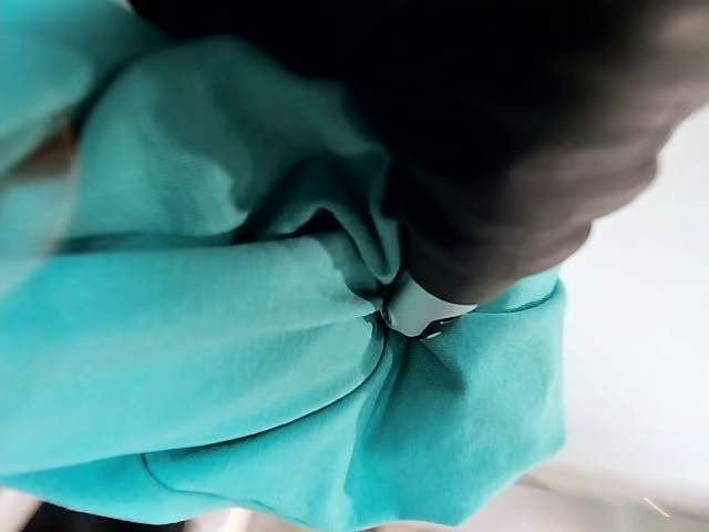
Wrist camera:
Of the spot at pixel (507, 378) and the spot at pixel (312, 296), the camera is farther from the spot at pixel (507, 378).
The real-world distance between the spot at pixel (14, 420) and the spot at pixel (127, 375) is approximately 2.1 cm.
The distance between the lens and the spot at pixel (155, 27) is 7.3 cm.
The distance from the camera to the spot at pixel (14, 420) comes out to 6.7 cm.
